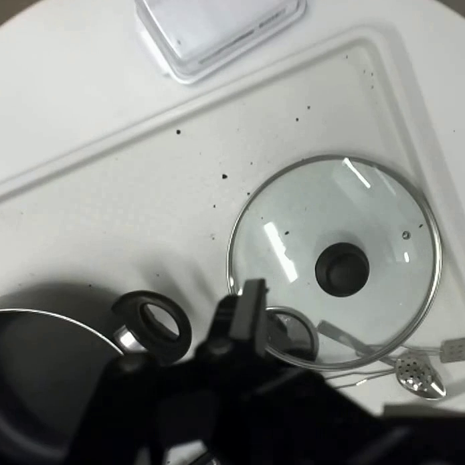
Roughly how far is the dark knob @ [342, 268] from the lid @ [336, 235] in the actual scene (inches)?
2.4

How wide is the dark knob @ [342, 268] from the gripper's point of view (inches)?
2.3

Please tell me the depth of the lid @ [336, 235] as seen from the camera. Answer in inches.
22.4

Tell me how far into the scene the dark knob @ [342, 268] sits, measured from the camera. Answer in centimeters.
52.0

